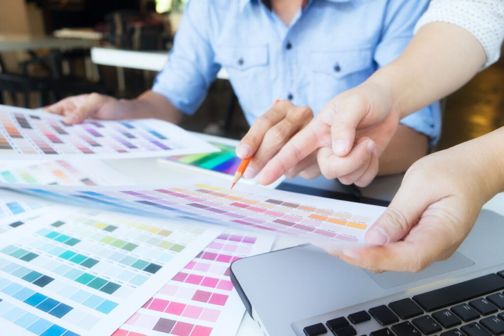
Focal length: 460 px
The distance between the lens and the rainbow color swatch sheet seen at <233, 208> is 359 millimetres.
The estimate for the length of the rainbow color swatch sheet seen at <233, 208> is 283 millimetres.
Straight-line distance, the black key seen at <405, 308> to the rainbow color swatch sheet seen at <233, 208>: 144 millimetres.
